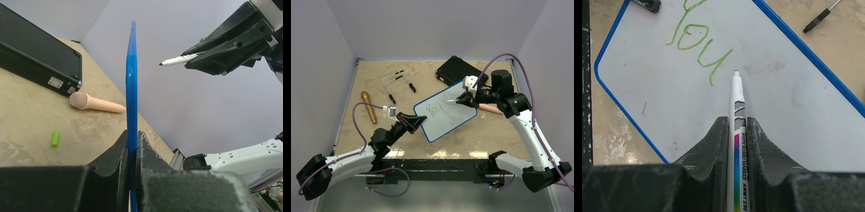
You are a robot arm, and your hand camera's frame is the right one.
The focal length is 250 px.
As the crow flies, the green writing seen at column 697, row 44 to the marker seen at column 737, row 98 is 10.6 cm.
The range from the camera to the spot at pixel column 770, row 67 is 20.9 cm.
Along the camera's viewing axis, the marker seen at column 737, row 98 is 15.2 cm out.
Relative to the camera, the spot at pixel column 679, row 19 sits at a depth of 24.0 cm.
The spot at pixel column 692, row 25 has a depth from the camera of 23.4 cm.
